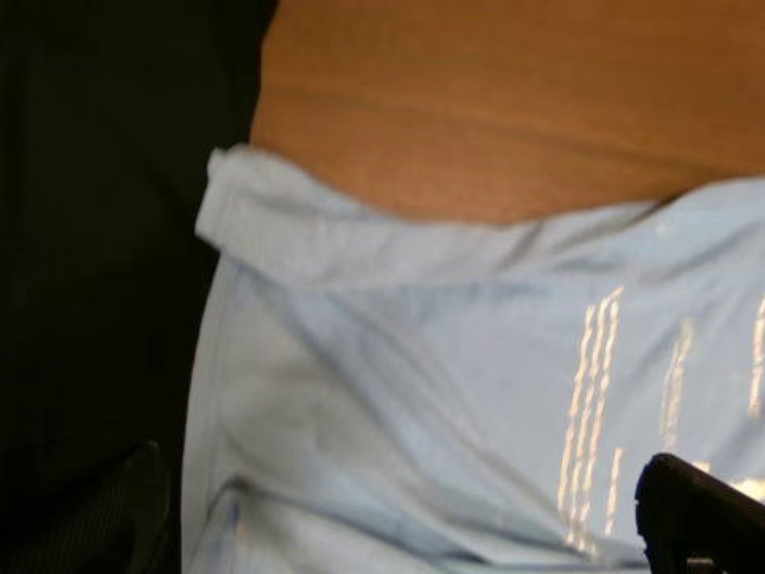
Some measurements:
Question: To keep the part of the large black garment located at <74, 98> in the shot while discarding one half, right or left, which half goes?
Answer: right

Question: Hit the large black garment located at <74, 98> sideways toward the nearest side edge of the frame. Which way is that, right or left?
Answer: left

